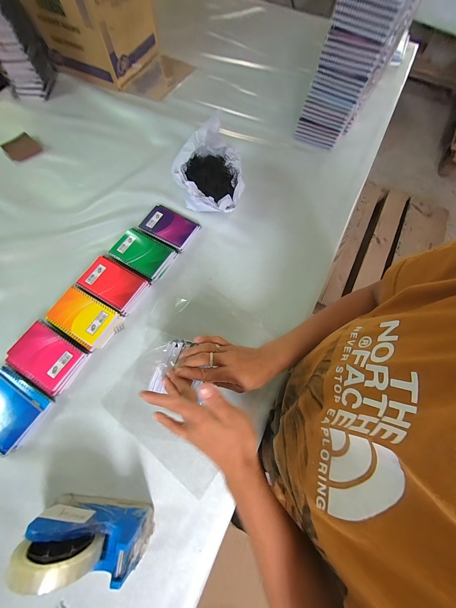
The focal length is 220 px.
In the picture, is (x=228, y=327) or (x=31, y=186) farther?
(x=31, y=186)

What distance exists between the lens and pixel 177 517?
1.201 ft

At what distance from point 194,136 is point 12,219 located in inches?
20.76

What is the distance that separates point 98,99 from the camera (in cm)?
76.0

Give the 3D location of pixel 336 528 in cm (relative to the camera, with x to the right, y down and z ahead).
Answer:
(8.9, 18.4, 17.9)

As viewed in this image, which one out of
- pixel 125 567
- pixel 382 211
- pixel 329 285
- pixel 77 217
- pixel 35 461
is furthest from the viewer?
pixel 382 211

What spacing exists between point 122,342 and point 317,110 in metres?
0.805

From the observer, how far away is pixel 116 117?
729mm

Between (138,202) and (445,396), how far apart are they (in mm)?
688

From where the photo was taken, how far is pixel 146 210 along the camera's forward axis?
0.591m

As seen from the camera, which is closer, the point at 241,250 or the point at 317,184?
the point at 241,250

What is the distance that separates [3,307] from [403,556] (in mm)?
713

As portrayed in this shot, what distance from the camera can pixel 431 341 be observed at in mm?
179

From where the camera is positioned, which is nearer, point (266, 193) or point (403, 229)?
point (266, 193)

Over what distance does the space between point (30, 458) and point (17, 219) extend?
577 millimetres

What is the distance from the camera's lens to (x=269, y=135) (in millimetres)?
708

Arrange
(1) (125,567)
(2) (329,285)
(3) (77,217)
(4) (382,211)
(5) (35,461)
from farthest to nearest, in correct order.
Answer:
1. (4) (382,211)
2. (2) (329,285)
3. (3) (77,217)
4. (5) (35,461)
5. (1) (125,567)

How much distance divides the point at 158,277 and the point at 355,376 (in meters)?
0.441

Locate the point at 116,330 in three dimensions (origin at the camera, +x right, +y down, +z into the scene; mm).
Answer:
(-243, 57, 475)

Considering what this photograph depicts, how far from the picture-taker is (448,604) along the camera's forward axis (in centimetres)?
11.4

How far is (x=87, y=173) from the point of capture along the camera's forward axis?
65.0 centimetres

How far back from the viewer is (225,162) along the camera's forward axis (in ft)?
1.813

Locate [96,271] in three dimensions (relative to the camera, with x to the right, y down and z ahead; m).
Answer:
(-0.296, -0.074, 0.492)
